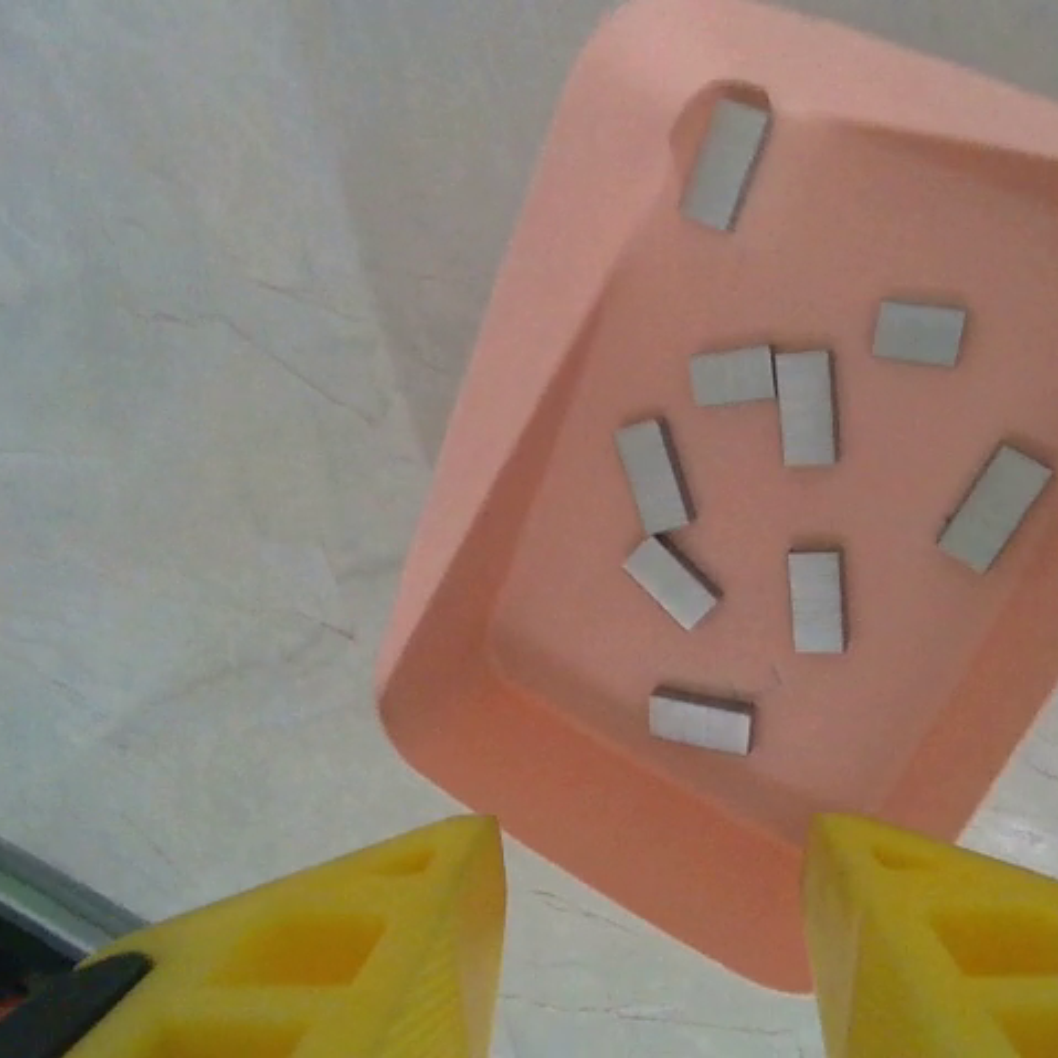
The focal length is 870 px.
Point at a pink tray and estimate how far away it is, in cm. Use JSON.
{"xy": [460, 553], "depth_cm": 22.1}
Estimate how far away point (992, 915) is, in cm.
7.0
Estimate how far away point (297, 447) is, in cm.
26.2
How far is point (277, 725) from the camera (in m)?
0.290
